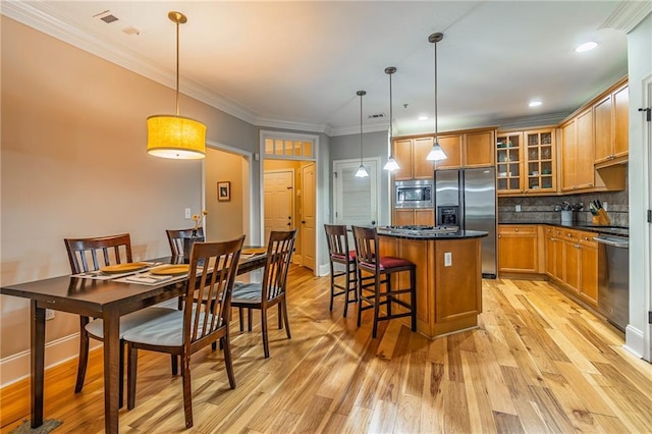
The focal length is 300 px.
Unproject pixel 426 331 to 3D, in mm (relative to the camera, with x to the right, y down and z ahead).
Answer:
(924, 1055, 2748)

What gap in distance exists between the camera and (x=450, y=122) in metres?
5.29

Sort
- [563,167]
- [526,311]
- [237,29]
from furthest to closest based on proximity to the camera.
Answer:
[563,167], [526,311], [237,29]

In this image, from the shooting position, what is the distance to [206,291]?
306cm

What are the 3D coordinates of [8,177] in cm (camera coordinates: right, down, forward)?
(-219, -27, 206)

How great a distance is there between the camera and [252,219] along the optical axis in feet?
15.0

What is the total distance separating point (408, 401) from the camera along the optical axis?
5.93 ft

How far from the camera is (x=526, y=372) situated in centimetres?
211

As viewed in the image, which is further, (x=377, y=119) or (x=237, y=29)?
(x=377, y=119)

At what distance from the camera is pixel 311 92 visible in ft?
12.5

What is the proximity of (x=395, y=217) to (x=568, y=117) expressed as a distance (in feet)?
9.33

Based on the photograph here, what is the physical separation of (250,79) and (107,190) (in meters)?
1.88

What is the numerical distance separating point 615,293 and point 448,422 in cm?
232

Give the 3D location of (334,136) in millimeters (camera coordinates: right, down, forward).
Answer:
(161, -1502, 5535)

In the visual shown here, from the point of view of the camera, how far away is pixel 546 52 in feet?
9.62

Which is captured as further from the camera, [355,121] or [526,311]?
[355,121]

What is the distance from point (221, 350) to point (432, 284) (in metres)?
1.91

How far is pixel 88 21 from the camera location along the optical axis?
2.34 metres

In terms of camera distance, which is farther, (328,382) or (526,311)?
(526,311)

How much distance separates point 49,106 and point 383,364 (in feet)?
10.5

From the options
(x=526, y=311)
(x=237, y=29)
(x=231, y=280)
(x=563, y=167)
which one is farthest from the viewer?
(x=563, y=167)

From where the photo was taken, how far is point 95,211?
257 cm

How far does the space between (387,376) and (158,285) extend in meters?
1.60
